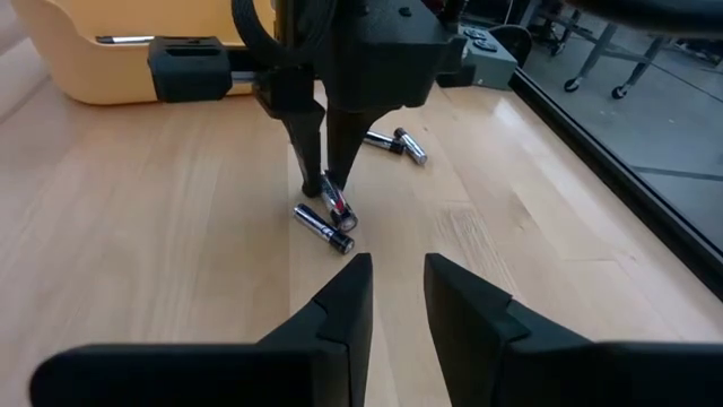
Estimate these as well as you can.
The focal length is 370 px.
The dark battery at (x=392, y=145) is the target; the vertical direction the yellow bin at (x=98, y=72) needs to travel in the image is down.
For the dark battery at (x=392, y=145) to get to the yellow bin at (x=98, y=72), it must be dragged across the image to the left.
